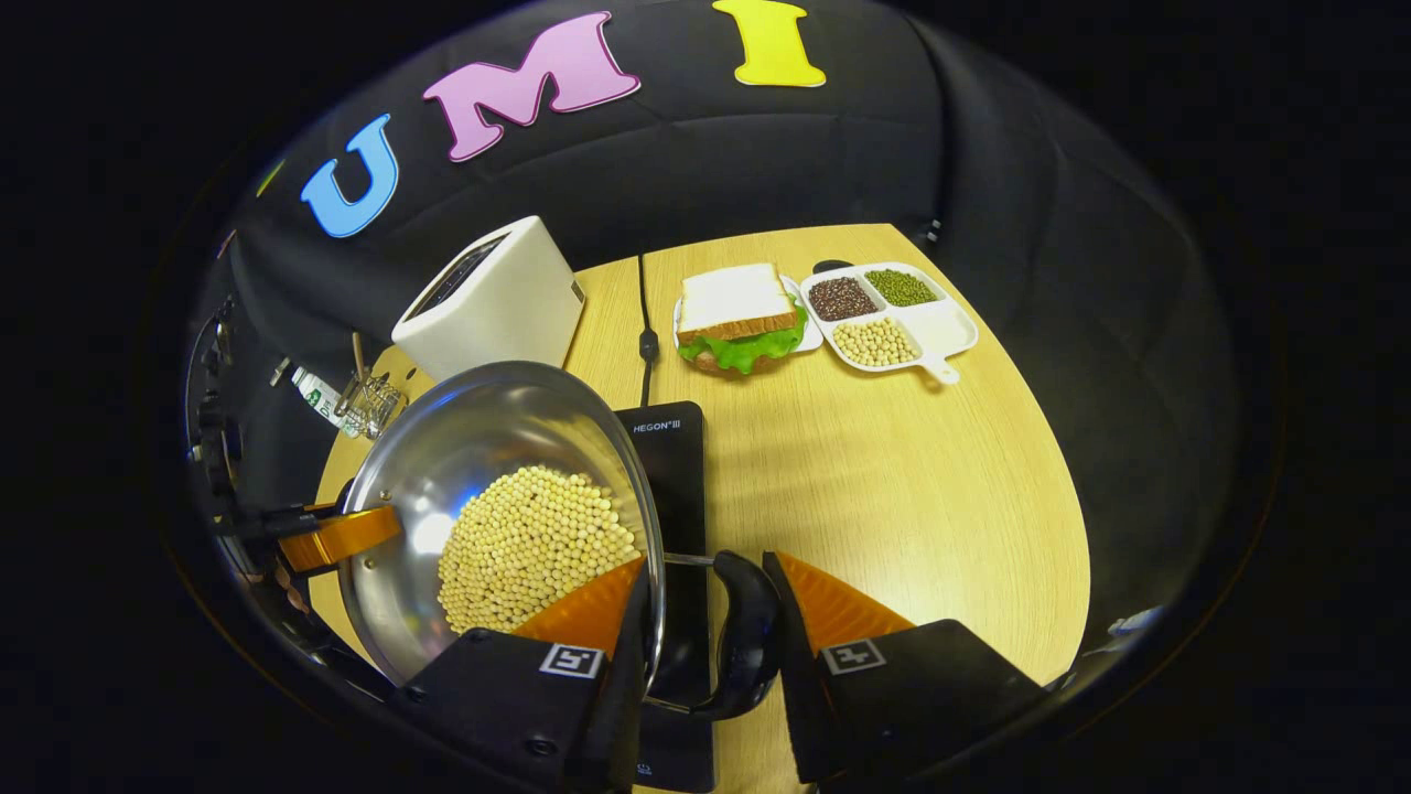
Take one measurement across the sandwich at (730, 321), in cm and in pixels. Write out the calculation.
True span ≈ 10.5 cm
Endpoints: (677, 329), (804, 311)
Span in pixels = sqrt((804 - 677)^2 + (329 - 311)^2) = 128 px
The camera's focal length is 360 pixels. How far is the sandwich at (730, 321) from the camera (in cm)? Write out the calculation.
Distance = focal length * true span / span in pixels = 360 * 10.5 / 128 = 29.5 cm
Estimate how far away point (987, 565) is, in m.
0.156
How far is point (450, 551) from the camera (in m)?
0.196
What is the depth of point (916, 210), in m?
0.571
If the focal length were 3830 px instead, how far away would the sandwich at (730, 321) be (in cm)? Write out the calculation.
Distance = focal length * true span / span in pixels = 3830 * 10.5 / 128 = 314.2 cm
